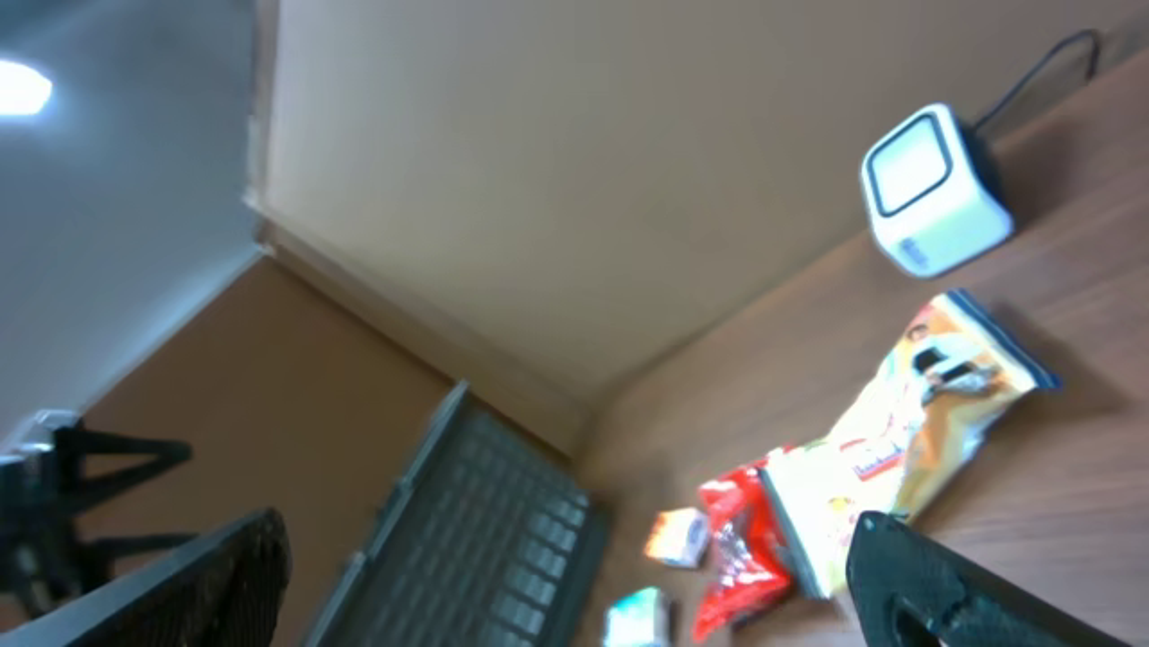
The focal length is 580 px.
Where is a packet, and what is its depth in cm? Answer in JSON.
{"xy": [959, 371], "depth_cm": 36.3}
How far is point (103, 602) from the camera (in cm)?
6.3
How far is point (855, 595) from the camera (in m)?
0.094
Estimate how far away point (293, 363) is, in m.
1.093
